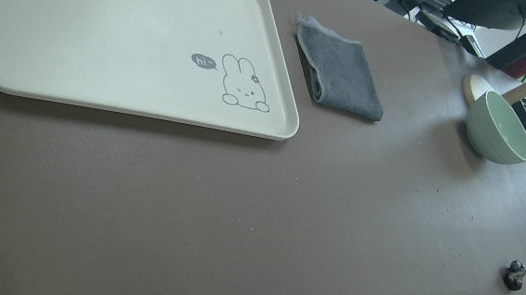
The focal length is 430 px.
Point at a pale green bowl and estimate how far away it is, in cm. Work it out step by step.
Position in the image: (496, 133)
Endpoints: (476, 99), (513, 163)
Span in the image = √((513 - 476)² + (163 - 99)²) = 74 px
True span ≈ 11.9 cm
Depth = focal length × true span / span in the image = 430 × 11.9 / 74 = 69.1 cm
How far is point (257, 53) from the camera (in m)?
0.47
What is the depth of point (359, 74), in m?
0.58
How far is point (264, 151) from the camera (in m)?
0.42
